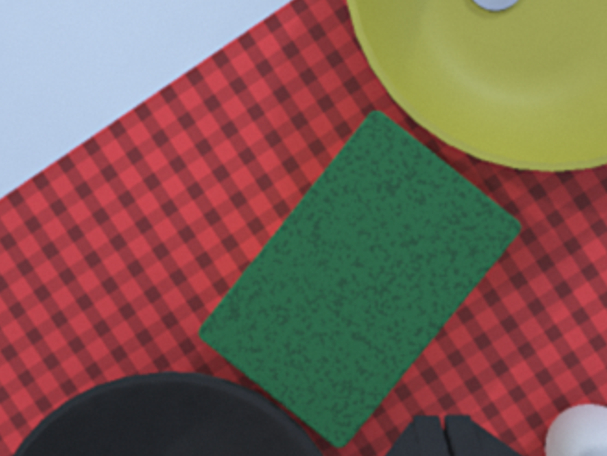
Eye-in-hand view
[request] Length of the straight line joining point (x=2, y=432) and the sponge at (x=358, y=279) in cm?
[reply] Approx. 18.5 cm.
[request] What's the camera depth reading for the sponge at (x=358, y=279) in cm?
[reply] Approx. 18.7 cm.
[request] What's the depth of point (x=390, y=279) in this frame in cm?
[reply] Approx. 18.5 cm.
